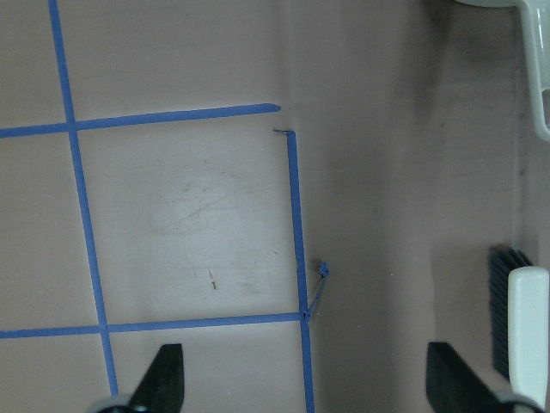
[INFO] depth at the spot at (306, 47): 419 millimeters.
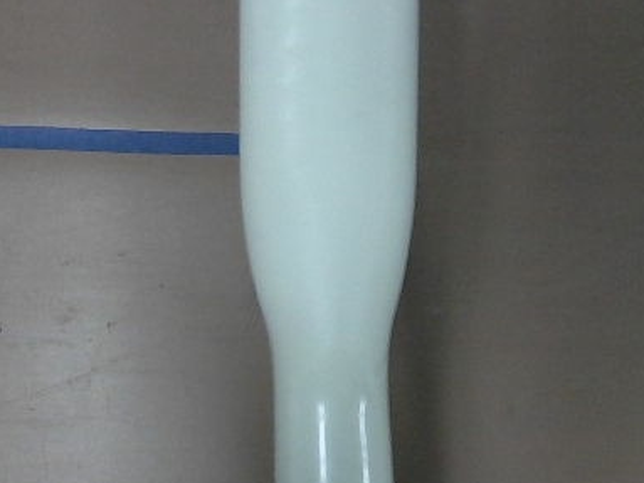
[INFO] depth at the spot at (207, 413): 359 millimeters.
